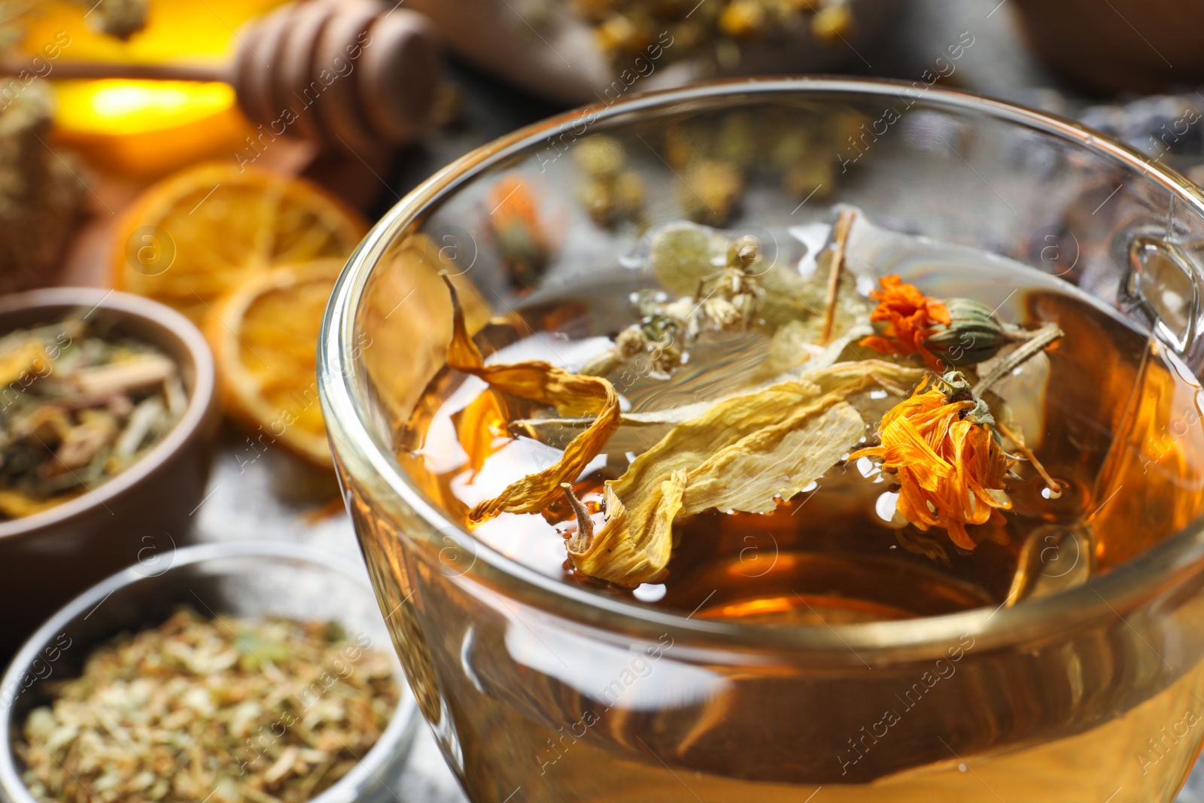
Q: longest dimension the dried orange slice @ (224,234)
Roughly is fine.
A: About 6 cm.
Q: For my lab report, what is the width of the dried herb leaf floating in tea @ (731,463)? Roughly is fine.
A: About 1 cm.
